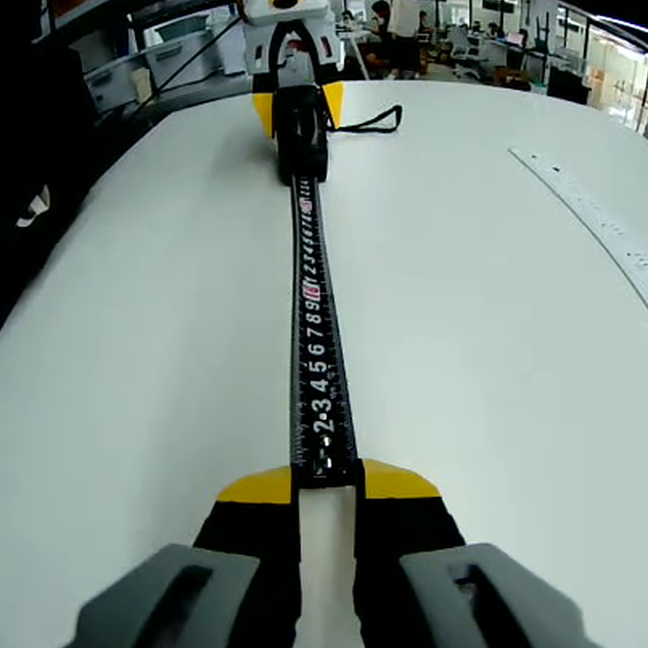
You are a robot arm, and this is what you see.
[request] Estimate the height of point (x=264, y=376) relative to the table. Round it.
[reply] 0cm
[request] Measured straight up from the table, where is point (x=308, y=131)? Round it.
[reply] 5cm
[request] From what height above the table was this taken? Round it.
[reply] 14cm
